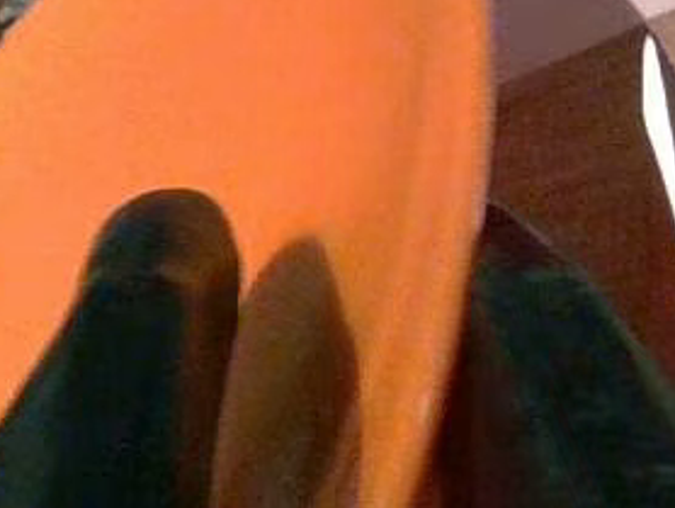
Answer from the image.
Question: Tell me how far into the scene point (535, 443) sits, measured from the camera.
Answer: approximately 6.6 centimeters

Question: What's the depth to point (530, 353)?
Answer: approximately 7.2 centimeters

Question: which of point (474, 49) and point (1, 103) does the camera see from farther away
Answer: point (1, 103)

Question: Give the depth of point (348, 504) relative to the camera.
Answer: approximately 7.2 centimeters

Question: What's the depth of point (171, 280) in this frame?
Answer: approximately 7.8 centimeters

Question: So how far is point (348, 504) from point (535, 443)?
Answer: approximately 1.4 centimeters

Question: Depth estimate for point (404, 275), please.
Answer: approximately 8.2 centimeters

